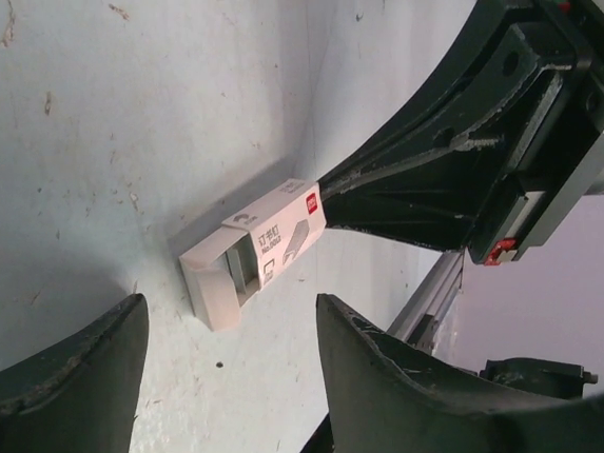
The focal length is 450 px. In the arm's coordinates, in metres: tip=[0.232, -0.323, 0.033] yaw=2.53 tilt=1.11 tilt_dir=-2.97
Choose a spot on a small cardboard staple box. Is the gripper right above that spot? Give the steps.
Small cardboard staple box: at (240, 258)
Spot straight below the gripper: (169, 290)
Error right in the picture ≈ 0.023 m
Error up in the picture ≈ 0.010 m
Picture right, in the arm's axes = (cos(yaw), sin(yaw)) = (cos(2.53), sin(2.53)) = (-0.819, 0.574)
Picture up, in the arm's axes = (-sin(yaw), cos(yaw)) = (-0.574, -0.819)
Move = error right × picture right + error up × picture up = 0.023 × (-0.819, 0.574) + 0.010 × (-0.574, -0.819) = (-0.025, 0.005) m
New position = tip + move = (0.232, -0.323) + (-0.025, 0.005) = (0.207, -0.318) m
Length of the move = √((-0.025)² + 0.005²) = 0.025 m
Lined up (within 0.02 m)? 0.025 ≥ 0.02, so no
